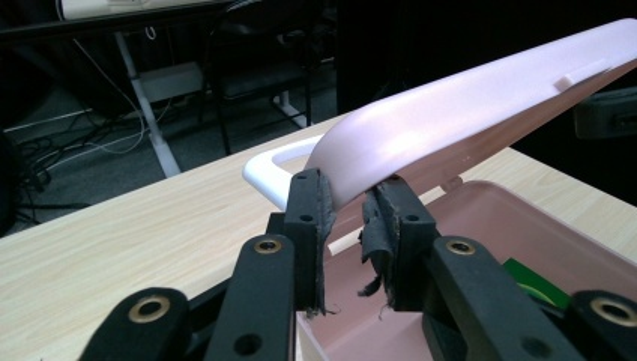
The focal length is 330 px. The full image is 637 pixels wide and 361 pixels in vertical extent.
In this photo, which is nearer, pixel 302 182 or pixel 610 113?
pixel 302 182

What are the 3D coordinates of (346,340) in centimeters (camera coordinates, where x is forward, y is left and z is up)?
(31.2, -2.6, -15.3)

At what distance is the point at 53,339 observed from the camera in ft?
1.052

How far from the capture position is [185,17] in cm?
102.1

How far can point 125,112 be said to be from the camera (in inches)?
72.19

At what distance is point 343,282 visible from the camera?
0.875ft

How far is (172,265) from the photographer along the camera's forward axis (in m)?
0.386

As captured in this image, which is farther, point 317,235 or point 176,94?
point 176,94

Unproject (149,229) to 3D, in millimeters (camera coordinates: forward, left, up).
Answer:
(432, 225, -65)

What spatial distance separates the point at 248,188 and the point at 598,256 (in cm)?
40.6

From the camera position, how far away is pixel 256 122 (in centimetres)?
188.2

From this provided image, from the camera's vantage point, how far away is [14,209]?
1318 millimetres

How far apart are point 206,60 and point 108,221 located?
901 millimetres

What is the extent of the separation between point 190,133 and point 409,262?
189.6 centimetres

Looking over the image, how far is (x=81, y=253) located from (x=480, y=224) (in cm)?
46.2

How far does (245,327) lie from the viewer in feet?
0.166

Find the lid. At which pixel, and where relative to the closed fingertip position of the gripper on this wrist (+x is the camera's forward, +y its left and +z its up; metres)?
(464, 113), offset (-0.005, -0.039, 0.030)
